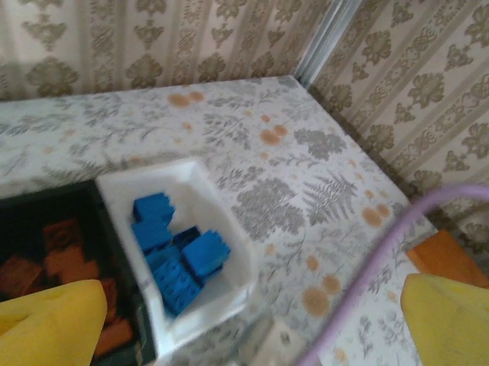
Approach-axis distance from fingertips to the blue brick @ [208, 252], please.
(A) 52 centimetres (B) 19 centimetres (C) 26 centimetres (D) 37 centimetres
B
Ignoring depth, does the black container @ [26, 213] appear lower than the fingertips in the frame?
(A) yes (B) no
B
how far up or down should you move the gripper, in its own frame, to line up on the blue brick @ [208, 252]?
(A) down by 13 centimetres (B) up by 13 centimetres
A
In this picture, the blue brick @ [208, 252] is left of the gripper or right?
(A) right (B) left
B
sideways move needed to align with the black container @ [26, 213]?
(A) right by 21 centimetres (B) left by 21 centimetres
B
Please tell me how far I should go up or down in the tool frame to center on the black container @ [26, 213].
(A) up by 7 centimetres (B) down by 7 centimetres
B
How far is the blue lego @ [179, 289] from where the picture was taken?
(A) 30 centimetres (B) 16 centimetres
A
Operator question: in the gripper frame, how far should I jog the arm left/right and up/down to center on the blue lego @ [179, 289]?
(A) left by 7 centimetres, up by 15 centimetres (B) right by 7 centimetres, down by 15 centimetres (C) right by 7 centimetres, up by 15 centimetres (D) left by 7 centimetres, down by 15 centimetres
D
